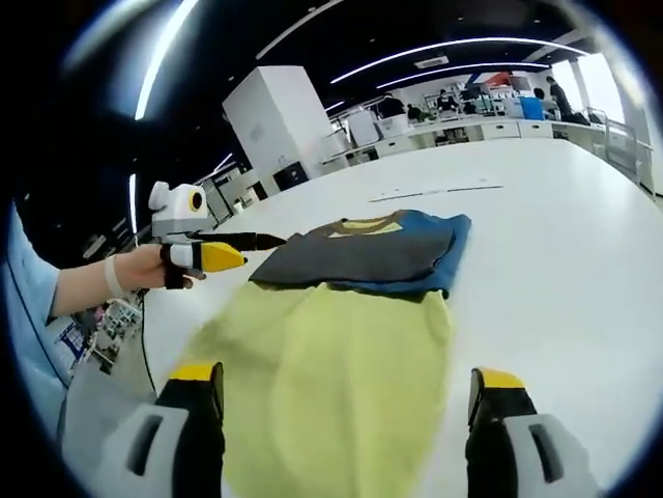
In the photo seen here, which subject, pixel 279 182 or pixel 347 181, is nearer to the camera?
pixel 347 181

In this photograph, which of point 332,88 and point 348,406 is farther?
point 332,88

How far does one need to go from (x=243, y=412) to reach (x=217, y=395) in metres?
0.108

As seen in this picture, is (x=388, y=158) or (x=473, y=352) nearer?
(x=473, y=352)

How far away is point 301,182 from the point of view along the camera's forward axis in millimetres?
2520

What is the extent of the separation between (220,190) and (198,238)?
19.514 feet

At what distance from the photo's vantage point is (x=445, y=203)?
1.063ft

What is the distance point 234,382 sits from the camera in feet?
0.607

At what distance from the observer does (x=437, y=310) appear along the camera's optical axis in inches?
6.39

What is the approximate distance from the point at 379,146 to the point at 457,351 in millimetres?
2341

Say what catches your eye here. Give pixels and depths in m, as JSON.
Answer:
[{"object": "shirt", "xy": [342, 342], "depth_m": 0.180}]

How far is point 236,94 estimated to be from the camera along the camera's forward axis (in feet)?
7.031

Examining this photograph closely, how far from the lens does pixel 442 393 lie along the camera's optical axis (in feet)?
0.363

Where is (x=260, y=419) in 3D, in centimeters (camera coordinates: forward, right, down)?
(14.1, -6.9, 12.8)

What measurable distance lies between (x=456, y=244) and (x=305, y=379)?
0.204 metres

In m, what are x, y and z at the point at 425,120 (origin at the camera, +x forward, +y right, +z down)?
(3.983, 1.885, -3.347)

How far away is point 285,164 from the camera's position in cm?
260.5

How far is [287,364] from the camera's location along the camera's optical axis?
18.2 centimetres
